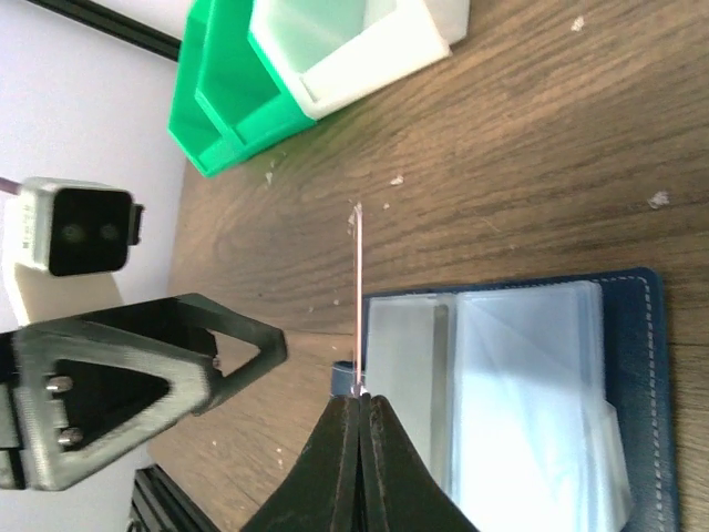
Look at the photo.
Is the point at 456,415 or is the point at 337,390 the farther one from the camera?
The point at 337,390
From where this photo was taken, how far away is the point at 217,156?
0.433 m
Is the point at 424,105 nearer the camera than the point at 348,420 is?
No
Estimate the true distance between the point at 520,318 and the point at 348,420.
0.108 m
